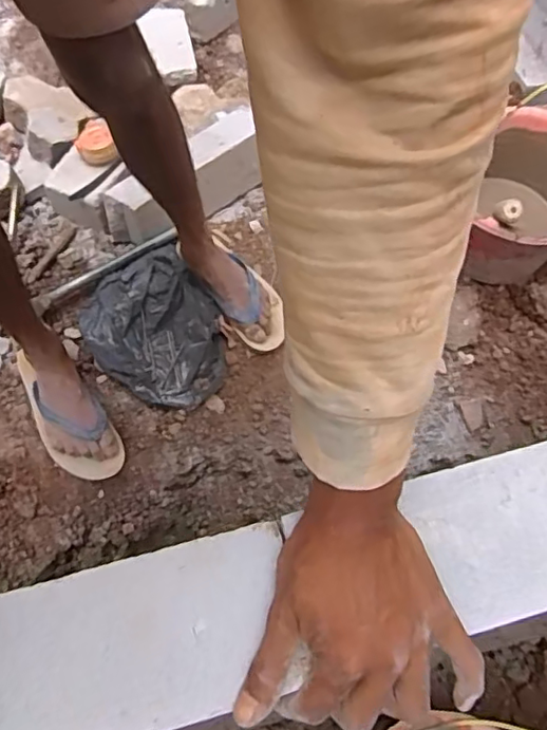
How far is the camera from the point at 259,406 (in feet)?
3.56

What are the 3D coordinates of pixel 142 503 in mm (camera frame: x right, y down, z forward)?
(-223, 235, 1037)

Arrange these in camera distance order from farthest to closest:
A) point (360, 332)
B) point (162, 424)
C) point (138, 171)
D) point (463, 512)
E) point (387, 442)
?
point (162, 424)
point (138, 171)
point (463, 512)
point (387, 442)
point (360, 332)

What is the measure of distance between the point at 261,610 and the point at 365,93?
0.937ft

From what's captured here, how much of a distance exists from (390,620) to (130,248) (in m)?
0.97

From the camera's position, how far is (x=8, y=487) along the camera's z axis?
37.68 inches

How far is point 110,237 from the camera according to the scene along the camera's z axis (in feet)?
3.89

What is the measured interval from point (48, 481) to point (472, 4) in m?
0.93

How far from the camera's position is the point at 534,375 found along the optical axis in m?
1.17

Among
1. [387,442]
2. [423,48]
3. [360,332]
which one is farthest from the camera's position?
[387,442]

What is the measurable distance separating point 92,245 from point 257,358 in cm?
38.2

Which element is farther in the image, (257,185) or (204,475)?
(257,185)

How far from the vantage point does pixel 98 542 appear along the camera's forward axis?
3.276 feet

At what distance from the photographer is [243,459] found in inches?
42.78

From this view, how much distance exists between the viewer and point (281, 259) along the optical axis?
29.2 centimetres

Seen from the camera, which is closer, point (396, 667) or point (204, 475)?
point (396, 667)

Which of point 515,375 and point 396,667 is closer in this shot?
point 396,667

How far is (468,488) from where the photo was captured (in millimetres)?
415

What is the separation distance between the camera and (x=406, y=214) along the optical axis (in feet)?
0.84

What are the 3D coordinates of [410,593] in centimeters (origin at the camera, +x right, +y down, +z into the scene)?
(7.7, 12.8, 34.9)

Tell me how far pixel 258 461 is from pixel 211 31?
1.05 m

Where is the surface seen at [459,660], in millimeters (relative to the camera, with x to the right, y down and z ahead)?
(106, 169, 354)

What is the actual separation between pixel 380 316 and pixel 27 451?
0.85 metres
